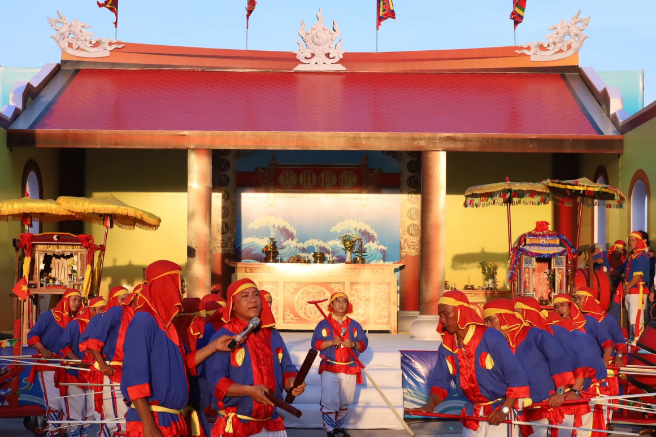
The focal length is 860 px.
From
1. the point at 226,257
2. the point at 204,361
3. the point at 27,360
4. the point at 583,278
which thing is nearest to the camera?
the point at 204,361

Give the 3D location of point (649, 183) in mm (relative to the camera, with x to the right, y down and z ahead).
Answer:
(4866, -534, 13074)

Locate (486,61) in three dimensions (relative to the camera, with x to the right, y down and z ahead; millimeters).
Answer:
(3145, -3117, 17195)

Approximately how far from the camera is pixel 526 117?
1510 cm

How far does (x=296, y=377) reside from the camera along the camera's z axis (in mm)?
5641

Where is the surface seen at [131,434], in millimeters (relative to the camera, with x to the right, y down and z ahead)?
(-1140, 1256, 5001)

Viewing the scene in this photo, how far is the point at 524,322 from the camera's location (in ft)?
22.1

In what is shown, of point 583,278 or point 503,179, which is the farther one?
point 503,179

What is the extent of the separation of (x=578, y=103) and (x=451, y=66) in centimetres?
283

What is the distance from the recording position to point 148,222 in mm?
13794

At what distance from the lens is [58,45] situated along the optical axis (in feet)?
55.5

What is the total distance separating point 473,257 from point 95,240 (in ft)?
24.9

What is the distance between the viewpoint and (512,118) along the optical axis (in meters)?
15.1

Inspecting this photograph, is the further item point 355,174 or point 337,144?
point 355,174

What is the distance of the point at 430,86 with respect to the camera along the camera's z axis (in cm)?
1675

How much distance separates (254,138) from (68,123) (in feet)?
10.5

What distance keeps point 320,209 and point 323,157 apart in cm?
106

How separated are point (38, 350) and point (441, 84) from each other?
1005cm

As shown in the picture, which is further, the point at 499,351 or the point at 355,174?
the point at 355,174

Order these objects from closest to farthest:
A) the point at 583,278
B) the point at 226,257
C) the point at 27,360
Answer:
the point at 27,360 → the point at 583,278 → the point at 226,257

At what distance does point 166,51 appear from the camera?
17504mm

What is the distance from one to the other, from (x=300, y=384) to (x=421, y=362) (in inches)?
233

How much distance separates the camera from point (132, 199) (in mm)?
17689
